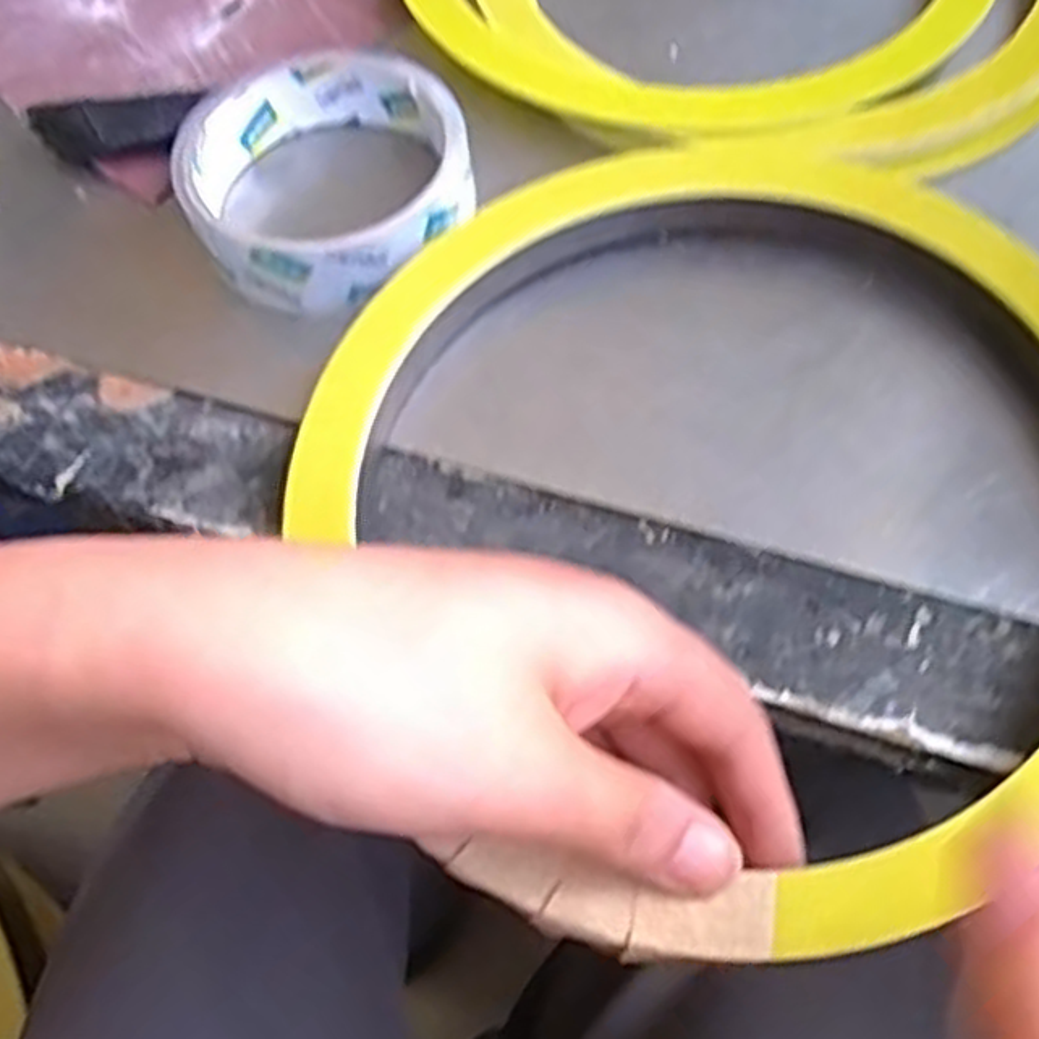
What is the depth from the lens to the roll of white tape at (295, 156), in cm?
32.9
